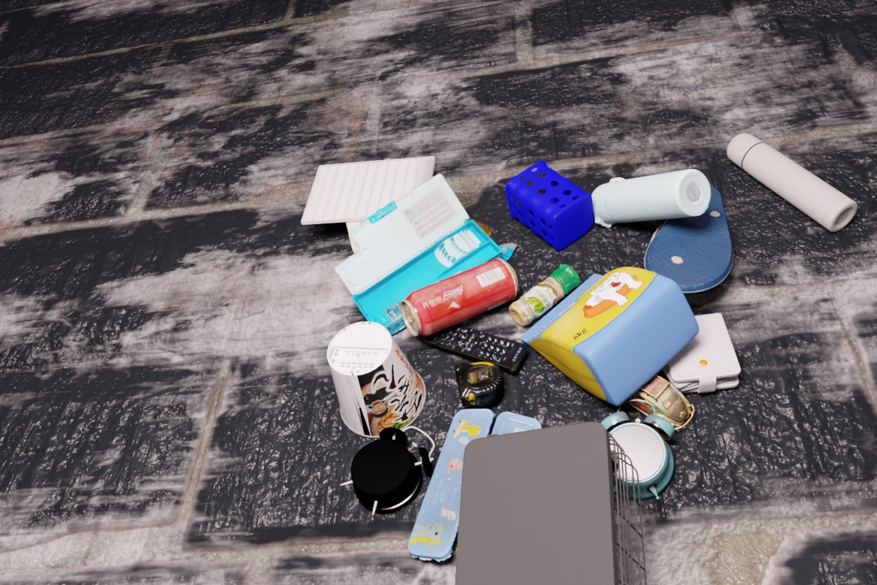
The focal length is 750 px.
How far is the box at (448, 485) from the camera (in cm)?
91.5
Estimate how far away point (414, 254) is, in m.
1.115
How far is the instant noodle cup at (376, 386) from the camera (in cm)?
99.6
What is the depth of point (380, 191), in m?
1.230
